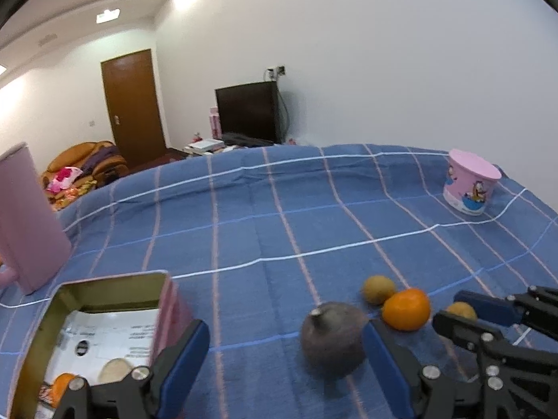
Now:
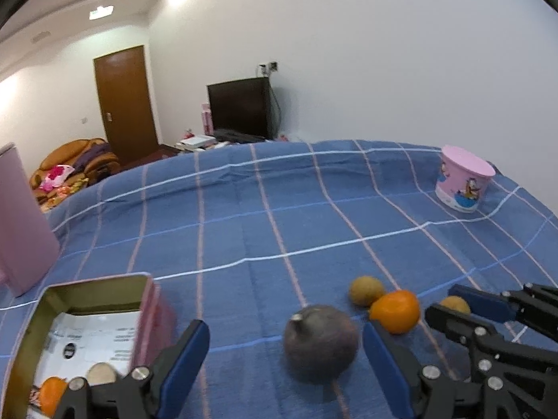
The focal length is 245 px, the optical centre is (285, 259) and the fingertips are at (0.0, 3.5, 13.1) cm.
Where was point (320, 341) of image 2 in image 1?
[337, 336]
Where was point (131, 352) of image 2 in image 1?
[148, 349]
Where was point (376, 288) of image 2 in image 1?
[388, 287]
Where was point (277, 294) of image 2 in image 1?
[291, 293]
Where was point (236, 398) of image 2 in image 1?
[253, 393]
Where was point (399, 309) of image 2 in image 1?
[410, 306]
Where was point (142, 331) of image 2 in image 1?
[160, 328]
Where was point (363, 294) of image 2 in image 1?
[375, 293]
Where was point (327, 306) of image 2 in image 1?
[343, 303]
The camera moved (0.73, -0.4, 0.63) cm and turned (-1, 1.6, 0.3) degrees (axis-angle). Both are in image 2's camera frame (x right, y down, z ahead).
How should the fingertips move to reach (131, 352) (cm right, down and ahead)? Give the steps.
Same point in image 1: (148, 349)
Lens distortion: too large to triangulate
Estimated depth ≈ 11.8 cm
Right of the camera ≈ -9.2 cm
Down from the camera ≈ 5.6 cm
From the fingertips = (right, down, depth) − fingertips = (-9.2, 5.6, 11.8) − (0.0, 3.5, 13.1) = (-9.2, 2.1, -1.3) cm
Between the fingers? no
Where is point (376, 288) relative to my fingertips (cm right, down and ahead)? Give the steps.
Same point in image 1: (388, 287)
Lens distortion: small
Without the rotation = (388, 287) rotated by (1, -1.6, -0.3) degrees = (380, 282)
Parallax in y = 282 − 288 = -6 px, too small to triangulate
Estimated depth ≈ 18.5 cm
Right of the camera ≈ 7.3 cm
Down from the camera ≈ 2.3 cm
From the fingertips = (right, down, depth) − fingertips = (7.3, 2.3, 18.5) − (0.0, 3.5, 13.1) = (7.3, -1.2, 5.4) cm
Between the fingers? no
